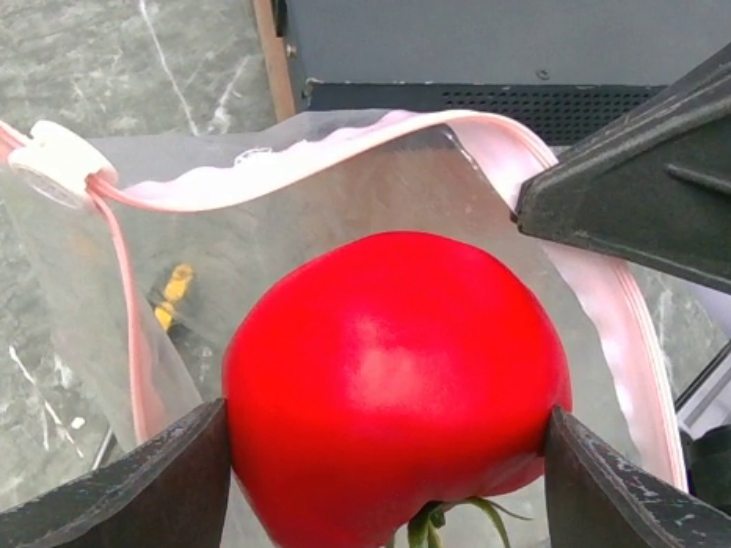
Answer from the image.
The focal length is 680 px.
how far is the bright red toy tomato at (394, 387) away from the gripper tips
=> 0.024 metres.
